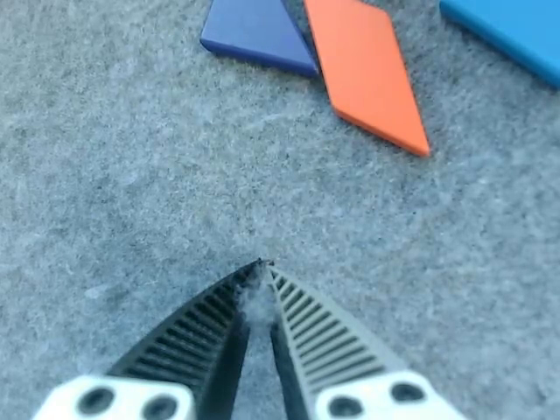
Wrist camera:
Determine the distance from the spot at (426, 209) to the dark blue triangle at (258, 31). ~3.3 inches
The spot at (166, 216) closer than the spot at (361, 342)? No.
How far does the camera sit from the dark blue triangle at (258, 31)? That's 5.4 inches.
